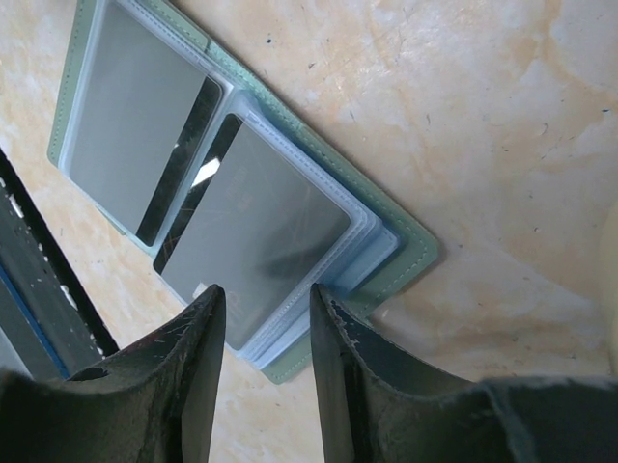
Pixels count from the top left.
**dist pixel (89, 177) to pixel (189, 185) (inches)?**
2.3

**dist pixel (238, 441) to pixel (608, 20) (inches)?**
9.2

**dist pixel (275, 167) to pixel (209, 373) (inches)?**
2.6

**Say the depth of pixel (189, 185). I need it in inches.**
6.3

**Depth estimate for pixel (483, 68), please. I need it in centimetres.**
11.0

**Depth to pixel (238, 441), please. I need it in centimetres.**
22.7

